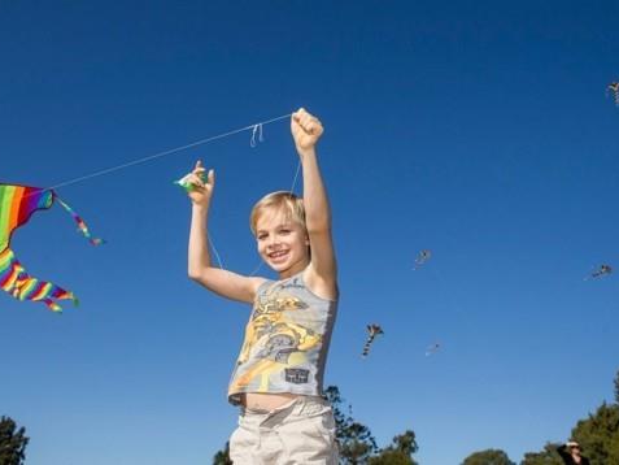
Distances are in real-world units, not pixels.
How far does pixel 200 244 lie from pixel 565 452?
11.4m

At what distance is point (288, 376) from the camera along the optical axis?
3.09m

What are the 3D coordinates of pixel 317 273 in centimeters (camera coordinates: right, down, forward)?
(4, 22, 334)

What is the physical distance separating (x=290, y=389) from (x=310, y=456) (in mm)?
333

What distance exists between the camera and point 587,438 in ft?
142

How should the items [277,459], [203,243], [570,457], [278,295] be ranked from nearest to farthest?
1. [277,459]
2. [278,295]
3. [203,243]
4. [570,457]

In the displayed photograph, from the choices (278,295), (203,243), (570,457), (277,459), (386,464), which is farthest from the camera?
(386,464)

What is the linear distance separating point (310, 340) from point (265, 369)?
0.28 metres

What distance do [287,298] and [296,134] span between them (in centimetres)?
89

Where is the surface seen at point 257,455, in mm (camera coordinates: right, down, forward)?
(-246, 1051, 2927)

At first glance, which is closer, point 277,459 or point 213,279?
point 277,459

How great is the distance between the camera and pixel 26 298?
16.6ft

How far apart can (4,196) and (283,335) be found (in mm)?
3519

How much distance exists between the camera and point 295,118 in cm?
331

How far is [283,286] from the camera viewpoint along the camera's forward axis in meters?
3.52

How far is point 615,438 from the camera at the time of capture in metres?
42.4

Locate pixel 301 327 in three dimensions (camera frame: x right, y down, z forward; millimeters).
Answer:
(-42, 501, 3262)

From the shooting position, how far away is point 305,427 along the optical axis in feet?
9.60

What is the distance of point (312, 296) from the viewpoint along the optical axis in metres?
3.34

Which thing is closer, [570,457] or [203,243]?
[203,243]

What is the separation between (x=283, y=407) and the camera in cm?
299

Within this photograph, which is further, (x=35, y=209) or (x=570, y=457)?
(x=570, y=457)

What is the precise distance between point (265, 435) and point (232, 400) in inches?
14.1
